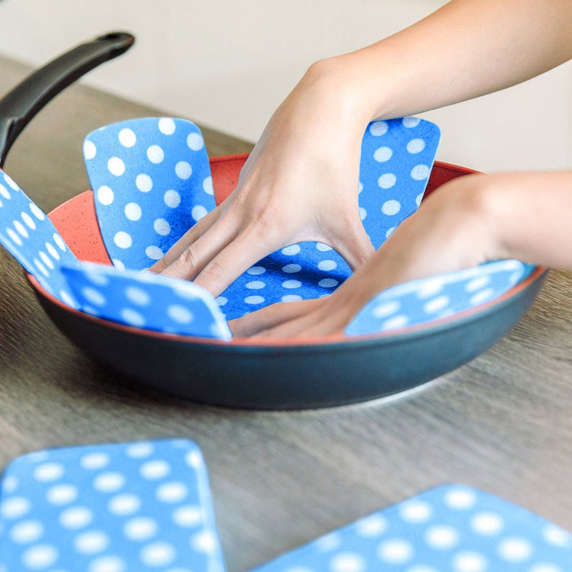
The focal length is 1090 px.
Query: Estimate the distance from the camera to the spot at pixel (18, 422). [cm]
Result: ~65.0 cm
Query: how far is the black pan exterior located at (292, 361) from the spot at pixel (44, 421) in real life
[cm]
Result: ~17.1 cm
Query: As seen in the photo, which lies farther from the camera: the spot at pixel (44, 421) or the spot at pixel (226, 228)?
Result: The spot at pixel (226, 228)
